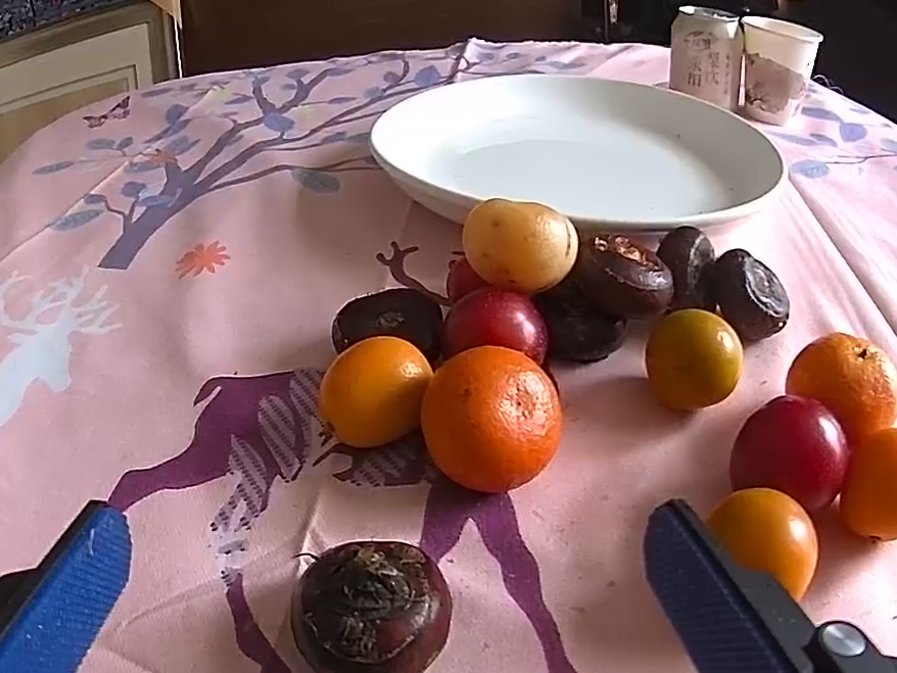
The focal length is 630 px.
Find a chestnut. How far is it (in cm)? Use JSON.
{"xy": [618, 272], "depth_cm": 22.3}
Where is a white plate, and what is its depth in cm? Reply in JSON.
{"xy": [624, 156], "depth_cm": 39.1}
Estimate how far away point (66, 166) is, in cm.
50.0
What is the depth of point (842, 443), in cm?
15.5
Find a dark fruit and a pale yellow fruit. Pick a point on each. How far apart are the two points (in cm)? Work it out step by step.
Dark fruit: at (374, 604), depth ≈ 14.4 cm
Pale yellow fruit: at (522, 244), depth ≈ 22.2 cm
Offset across the image ≈ 11.1 cm
Depth offset = 22.2 - 14.4 = 7.8 cm
Straight-line distance = √(offset across the image² + depth offset²) = √(11.1² + 7.8²) = 13.6 cm
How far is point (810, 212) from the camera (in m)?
0.324
